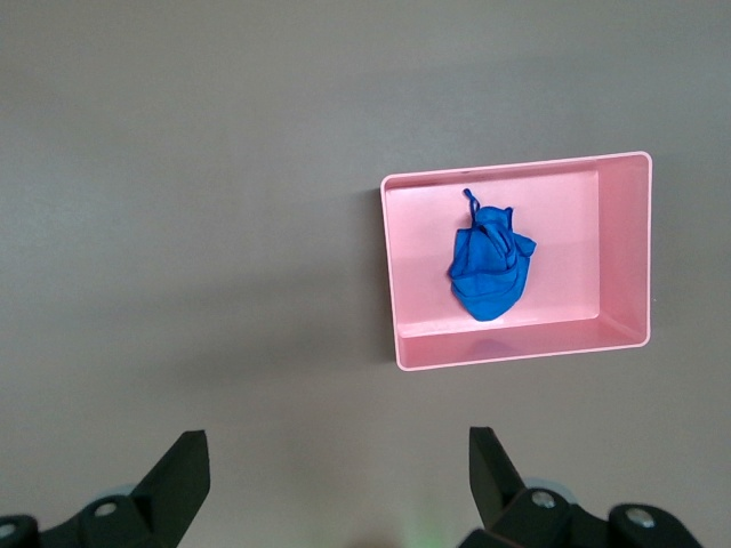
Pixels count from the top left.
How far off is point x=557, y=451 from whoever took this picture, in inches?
Somewhere near 27.0 inches.
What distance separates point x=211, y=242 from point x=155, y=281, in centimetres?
The distance is about 10.0 centimetres.
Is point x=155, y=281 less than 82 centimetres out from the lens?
yes
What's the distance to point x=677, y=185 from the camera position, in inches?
Roughly 24.3 inches from the viewpoint.
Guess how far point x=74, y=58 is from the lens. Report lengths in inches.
Its depth is about 22.6 inches.
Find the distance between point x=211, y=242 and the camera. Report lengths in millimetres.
Roughly 619 millimetres.
